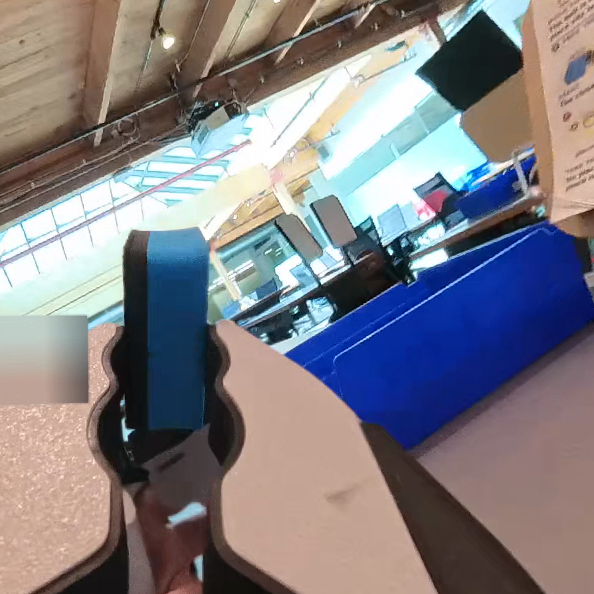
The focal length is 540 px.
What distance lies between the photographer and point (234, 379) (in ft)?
0.342

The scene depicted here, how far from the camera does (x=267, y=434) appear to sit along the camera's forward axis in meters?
0.091

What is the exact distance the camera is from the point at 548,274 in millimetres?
568

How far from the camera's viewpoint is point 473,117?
2203mm

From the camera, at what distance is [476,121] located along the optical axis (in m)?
2.211

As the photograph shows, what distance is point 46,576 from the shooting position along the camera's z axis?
58 millimetres

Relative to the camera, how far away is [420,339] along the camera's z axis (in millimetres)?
496

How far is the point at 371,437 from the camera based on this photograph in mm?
94
